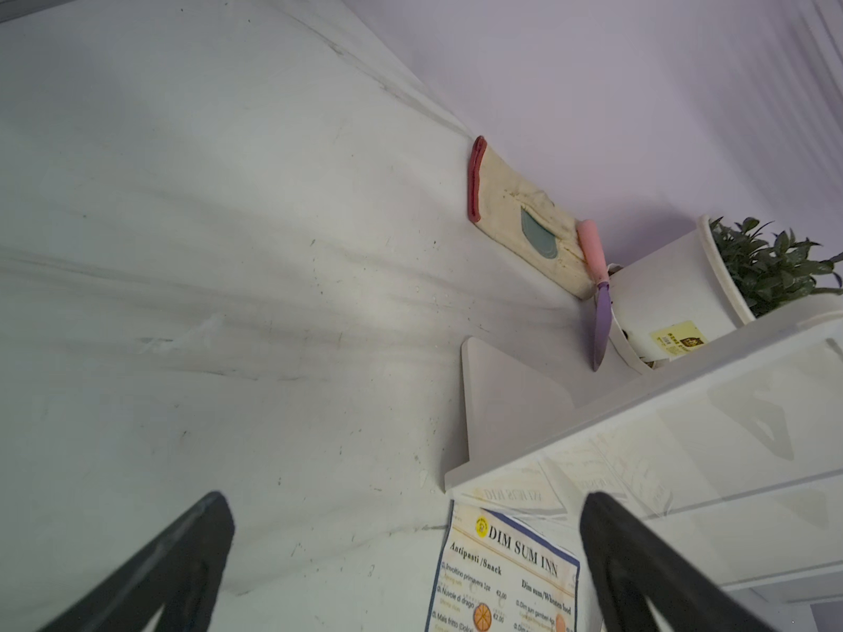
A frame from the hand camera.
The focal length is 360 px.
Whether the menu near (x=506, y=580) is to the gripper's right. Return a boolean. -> True
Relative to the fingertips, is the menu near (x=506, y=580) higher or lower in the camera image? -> In the camera image, the menu near (x=506, y=580) appears lower than the fingertips.
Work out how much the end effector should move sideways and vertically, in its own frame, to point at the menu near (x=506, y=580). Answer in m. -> You'd move 0.067m right and 0.187m down.
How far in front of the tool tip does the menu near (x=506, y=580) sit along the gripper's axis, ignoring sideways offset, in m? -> 0.082m more.
